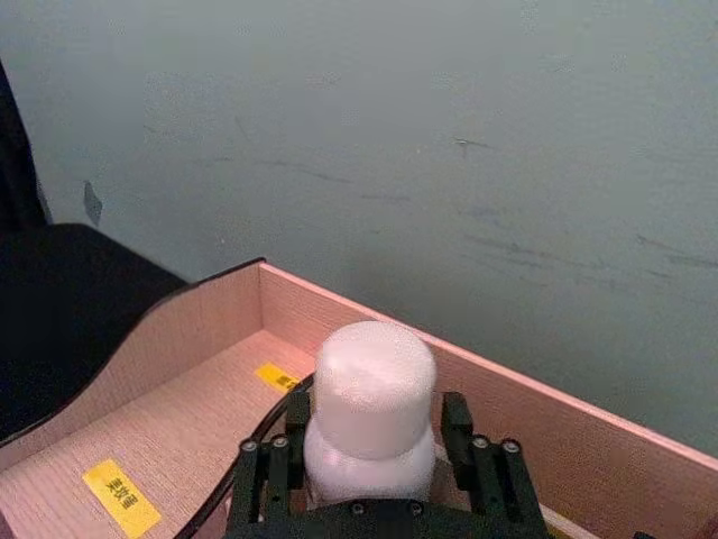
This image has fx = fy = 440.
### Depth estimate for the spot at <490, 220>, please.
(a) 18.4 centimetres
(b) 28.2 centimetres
(b) 28.2 centimetres

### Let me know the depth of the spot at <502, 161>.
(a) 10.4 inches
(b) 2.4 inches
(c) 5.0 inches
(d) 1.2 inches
(a) 10.4 inches

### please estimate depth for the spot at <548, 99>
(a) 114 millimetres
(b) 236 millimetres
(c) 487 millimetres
(b) 236 millimetres

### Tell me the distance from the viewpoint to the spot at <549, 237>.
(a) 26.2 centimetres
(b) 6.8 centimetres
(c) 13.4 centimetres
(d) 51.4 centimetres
(a) 26.2 centimetres

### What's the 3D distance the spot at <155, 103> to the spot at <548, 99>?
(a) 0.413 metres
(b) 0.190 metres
(a) 0.413 metres

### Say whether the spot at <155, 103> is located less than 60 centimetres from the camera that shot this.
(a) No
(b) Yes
(b) Yes

